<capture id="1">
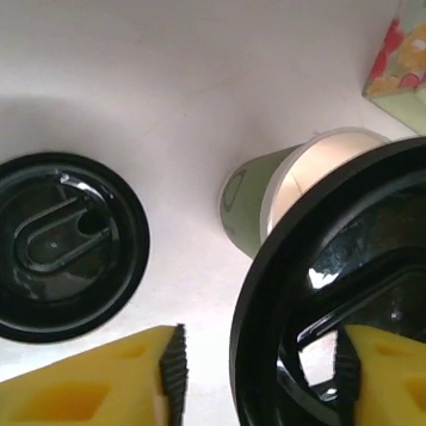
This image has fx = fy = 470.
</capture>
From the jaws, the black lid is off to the left as seen in the photo.
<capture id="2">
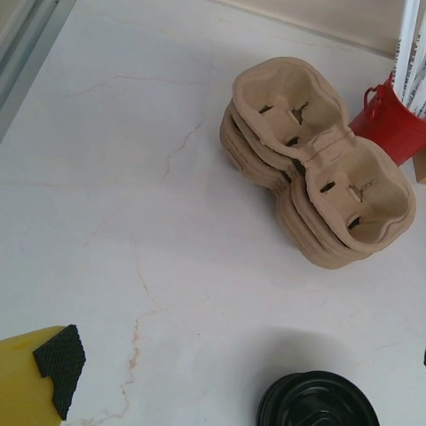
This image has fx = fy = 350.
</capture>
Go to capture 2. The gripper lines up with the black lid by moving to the right.
